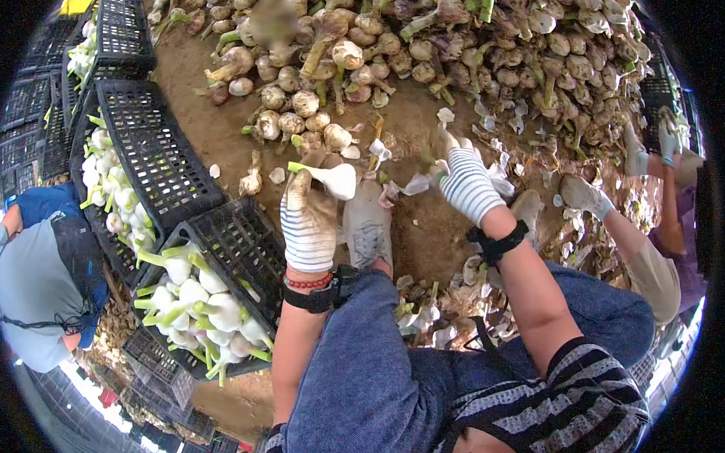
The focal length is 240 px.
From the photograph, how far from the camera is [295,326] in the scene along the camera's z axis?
29.5cm

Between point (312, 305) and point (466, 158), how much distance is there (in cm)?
30.4

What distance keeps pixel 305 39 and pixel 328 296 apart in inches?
17.57

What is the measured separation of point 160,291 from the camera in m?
0.345

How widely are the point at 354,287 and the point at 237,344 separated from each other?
0.266 m

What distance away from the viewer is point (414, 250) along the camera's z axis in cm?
53.0

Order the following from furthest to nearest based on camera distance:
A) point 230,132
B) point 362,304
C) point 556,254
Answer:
point 556,254, point 230,132, point 362,304

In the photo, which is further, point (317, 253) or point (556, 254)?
point (556, 254)

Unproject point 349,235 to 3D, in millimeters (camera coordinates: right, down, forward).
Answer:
(-25, 18, 481)

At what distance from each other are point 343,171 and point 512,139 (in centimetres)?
42.4

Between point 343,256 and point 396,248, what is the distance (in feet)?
0.396

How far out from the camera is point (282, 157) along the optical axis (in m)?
0.475

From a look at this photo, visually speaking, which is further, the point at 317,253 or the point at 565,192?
the point at 565,192

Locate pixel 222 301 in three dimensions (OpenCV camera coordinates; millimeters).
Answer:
(-224, 123, 325)

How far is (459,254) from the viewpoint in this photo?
535 millimetres

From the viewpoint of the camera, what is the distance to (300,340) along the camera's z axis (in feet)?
0.955

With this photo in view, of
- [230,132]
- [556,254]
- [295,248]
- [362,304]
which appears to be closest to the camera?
[295,248]

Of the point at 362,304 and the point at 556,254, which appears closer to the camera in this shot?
the point at 362,304

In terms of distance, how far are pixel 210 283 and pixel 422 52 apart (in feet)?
1.718

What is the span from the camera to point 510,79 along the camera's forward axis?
1.114 feet

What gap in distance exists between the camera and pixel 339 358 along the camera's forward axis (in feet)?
0.676

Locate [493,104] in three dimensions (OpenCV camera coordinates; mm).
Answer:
(282, -254, 403)

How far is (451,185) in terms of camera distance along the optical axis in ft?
1.046
